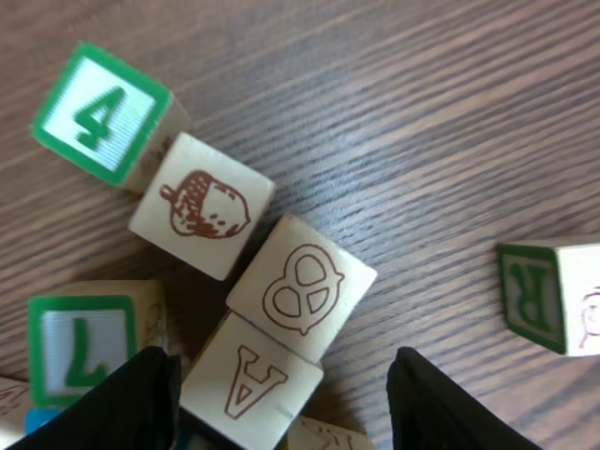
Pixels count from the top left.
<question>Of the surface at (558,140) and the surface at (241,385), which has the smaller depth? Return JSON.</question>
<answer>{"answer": "surface at (241,385)"}</answer>
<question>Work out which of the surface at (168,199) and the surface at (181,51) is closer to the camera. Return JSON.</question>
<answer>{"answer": "surface at (168,199)"}</answer>
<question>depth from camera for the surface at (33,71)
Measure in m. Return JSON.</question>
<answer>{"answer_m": 0.132}</answer>
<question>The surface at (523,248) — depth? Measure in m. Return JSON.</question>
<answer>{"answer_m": 0.128}</answer>
